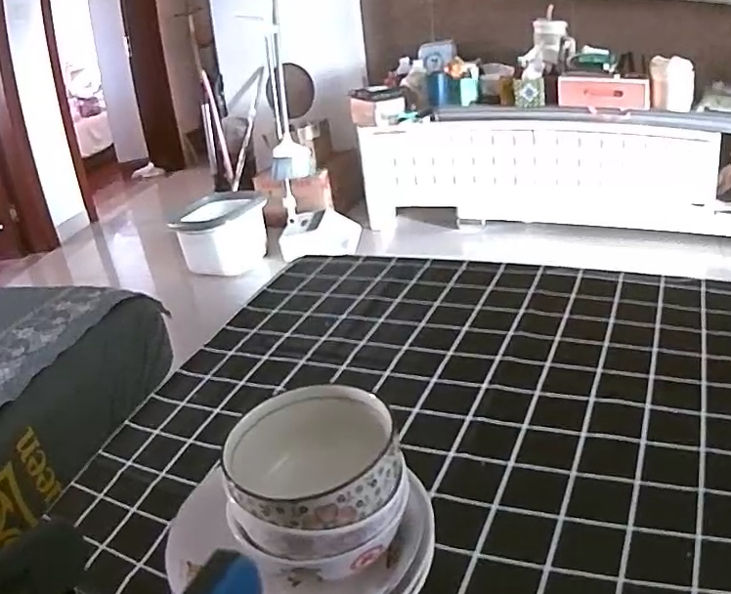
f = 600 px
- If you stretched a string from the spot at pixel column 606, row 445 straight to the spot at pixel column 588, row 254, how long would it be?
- 1.34 m
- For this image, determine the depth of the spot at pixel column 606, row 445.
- 0.44 m
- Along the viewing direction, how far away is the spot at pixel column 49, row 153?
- 2.78 m
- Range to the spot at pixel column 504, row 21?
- 1.94 m
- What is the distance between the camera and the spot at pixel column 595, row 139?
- 1.66 m
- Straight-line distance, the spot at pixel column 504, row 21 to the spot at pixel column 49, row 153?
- 2.30 m
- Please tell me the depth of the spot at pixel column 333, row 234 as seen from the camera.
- 1.99 m
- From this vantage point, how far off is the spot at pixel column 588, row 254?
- 1.68 m
